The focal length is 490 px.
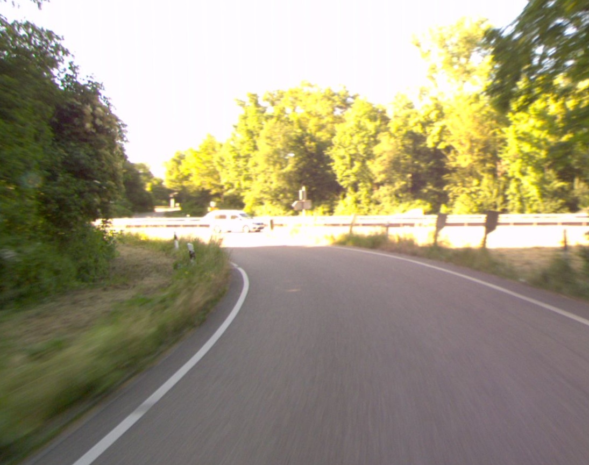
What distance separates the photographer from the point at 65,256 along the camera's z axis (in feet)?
52.2

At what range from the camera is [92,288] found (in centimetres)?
1521

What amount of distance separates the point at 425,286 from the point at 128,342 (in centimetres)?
647

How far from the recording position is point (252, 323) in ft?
29.2

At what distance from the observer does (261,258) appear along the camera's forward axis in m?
21.5

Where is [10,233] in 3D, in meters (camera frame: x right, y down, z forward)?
(-6.18, 0.01, 13.55)

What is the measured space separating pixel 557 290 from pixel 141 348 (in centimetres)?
641

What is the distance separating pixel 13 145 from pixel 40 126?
9.21ft

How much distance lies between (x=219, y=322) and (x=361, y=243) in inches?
549

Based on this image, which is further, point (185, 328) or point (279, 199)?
point (279, 199)

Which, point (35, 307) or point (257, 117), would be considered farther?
point (257, 117)

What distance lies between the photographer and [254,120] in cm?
8349

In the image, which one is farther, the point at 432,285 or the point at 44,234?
the point at 44,234

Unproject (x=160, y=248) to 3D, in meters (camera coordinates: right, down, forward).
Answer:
(-6.27, 0.82, 27.97)

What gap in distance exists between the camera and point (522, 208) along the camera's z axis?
53754 mm

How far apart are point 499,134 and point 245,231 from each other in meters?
42.2

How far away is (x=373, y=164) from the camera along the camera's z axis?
71015 millimetres

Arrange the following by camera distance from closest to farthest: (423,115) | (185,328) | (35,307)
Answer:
(185,328)
(35,307)
(423,115)

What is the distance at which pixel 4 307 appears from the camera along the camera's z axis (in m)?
11.4

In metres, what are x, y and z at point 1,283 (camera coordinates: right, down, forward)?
(-5.17, 0.95, 11.05)

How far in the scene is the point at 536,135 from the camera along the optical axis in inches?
1974

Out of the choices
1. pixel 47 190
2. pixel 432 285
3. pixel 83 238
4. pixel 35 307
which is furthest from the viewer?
pixel 83 238

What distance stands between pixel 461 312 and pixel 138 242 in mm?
26583
